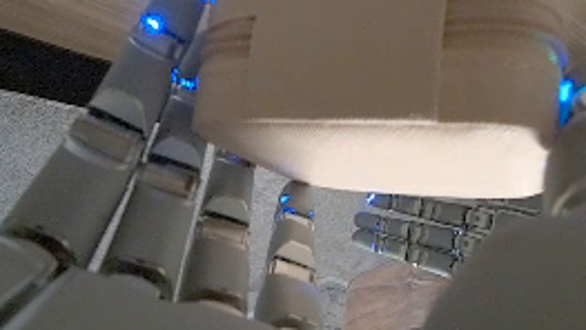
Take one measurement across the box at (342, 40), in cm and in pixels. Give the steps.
True size ≈ 8.0 cm
Opposite edges: (207, 31), (549, 56)
Apparent size = √((549 − 207)² + (56 − 31)²) = 343 px
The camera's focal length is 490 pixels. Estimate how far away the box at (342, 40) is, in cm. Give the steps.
Distance from the camera = focal length × true size ÷ apparent size = 490 × 8.0 ÷ 343 = 11.4 cm
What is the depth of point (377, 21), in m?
0.108
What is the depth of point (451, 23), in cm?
10.3
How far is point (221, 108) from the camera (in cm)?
12.3
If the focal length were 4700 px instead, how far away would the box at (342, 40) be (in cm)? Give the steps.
Distance from the camera = focal length × true size ÷ apparent size = 4700 × 8.0 ÷ 343 = 109.6 cm
